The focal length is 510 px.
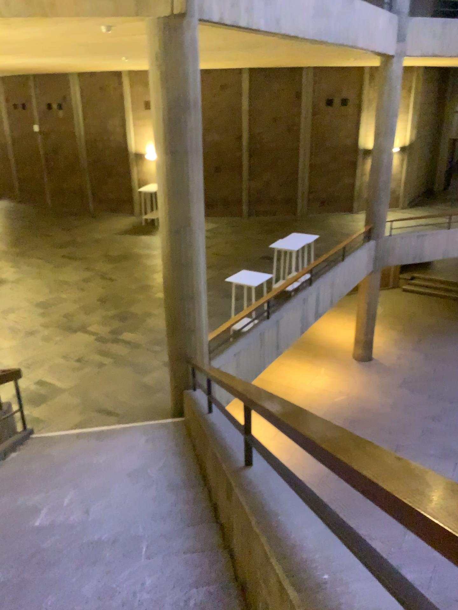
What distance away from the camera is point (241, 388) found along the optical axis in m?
2.03

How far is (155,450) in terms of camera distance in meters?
4.72

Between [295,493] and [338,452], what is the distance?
2.00 feet

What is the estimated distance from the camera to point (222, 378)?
2.63 metres

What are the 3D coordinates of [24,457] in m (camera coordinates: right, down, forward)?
(-1.93, 1.51, 4.84)

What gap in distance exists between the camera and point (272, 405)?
5.64 feet

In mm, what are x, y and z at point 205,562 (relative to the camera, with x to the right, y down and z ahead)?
(-107, 1232, 2383)

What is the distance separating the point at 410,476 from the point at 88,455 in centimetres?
438

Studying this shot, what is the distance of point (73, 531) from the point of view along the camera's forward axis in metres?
3.02

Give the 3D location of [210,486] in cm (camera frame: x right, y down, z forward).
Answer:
(-11, 115, 313)

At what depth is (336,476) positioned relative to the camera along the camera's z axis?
120 cm

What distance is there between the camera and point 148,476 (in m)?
3.95

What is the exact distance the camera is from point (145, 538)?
286 centimetres

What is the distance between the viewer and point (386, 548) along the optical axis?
104cm

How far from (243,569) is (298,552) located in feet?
1.78
